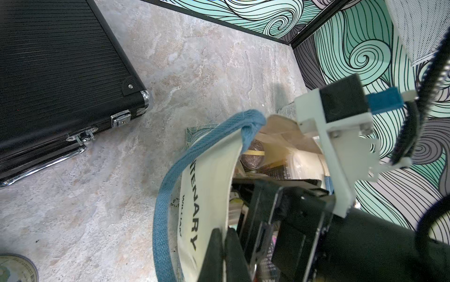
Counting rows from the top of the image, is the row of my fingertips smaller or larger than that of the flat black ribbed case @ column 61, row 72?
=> Larger
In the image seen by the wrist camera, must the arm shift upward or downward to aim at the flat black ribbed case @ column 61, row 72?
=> Up
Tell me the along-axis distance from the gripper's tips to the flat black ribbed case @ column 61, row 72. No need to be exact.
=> 0.16 metres
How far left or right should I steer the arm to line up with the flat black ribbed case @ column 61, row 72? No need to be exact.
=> 0.20 metres left
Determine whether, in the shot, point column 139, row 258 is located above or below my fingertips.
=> Below
